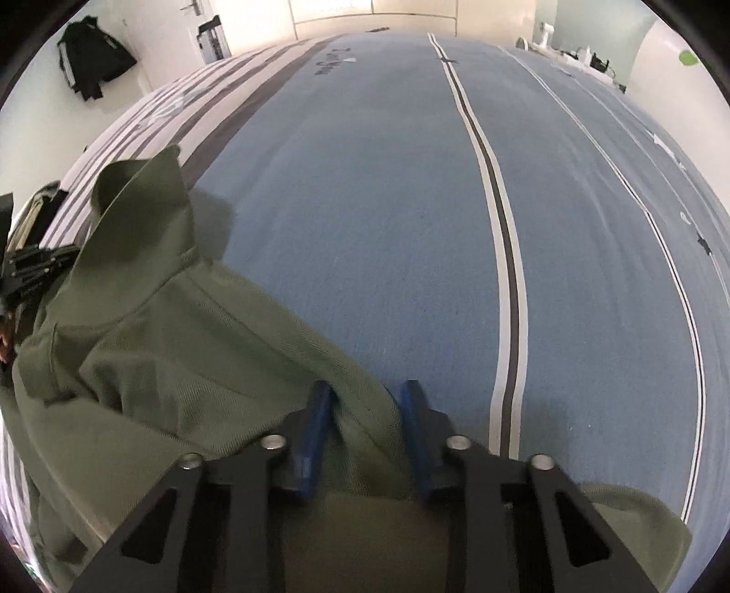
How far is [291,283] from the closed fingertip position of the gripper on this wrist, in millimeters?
61

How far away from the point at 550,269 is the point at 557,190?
0.083 m

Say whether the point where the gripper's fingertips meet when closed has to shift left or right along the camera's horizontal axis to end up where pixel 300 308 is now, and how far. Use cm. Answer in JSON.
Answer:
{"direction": "left", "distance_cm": 3.0}

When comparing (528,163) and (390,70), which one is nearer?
(528,163)

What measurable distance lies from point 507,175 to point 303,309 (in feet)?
0.540

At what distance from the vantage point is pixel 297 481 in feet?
0.202

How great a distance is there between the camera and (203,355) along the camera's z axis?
125mm

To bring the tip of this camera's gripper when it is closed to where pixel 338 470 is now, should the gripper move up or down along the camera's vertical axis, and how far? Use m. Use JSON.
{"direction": "down", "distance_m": 0.029}

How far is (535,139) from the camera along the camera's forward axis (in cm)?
19.0

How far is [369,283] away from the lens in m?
0.133

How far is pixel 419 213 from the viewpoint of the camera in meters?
0.150

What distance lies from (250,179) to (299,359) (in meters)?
0.142

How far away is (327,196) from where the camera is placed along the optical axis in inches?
6.33

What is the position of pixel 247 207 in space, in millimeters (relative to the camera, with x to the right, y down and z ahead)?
(-75, -66, 165)

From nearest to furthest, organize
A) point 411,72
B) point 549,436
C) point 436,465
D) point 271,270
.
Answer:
point 436,465 → point 549,436 → point 271,270 → point 411,72

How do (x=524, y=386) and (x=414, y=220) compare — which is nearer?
(x=524, y=386)

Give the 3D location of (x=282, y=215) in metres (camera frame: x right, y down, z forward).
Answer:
(-0.047, -0.056, 0.157)

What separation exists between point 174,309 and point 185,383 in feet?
0.143

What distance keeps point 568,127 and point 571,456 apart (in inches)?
13.46

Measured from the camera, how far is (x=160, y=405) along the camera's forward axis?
4.49 inches

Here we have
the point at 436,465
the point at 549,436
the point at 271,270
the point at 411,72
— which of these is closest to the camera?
the point at 436,465

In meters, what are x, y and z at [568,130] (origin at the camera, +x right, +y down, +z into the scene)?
(0.239, -0.206, 0.207)

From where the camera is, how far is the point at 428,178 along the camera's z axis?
16.3 centimetres

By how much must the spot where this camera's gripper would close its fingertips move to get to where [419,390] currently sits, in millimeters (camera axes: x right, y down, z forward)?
(21, -5, -26)

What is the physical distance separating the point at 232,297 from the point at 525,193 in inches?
7.55

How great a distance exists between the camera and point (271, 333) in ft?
0.394

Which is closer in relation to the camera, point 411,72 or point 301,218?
point 301,218
